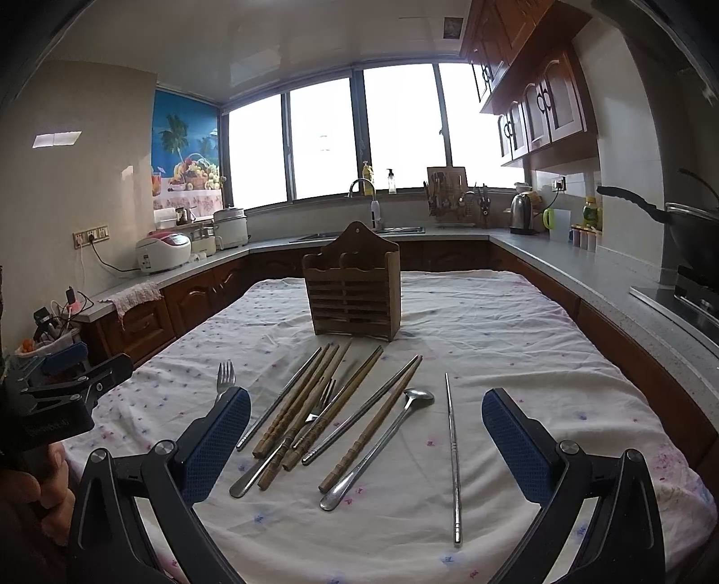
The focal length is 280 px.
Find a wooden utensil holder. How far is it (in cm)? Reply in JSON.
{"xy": [353, 276], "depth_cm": 42.3}
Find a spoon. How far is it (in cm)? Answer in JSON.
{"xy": [418, 398], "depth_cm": 29.0}
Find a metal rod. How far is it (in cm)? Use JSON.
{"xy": [450, 406], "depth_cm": 27.4}
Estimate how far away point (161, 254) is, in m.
1.18
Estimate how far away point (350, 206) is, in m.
1.99
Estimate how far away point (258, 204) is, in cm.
227.5
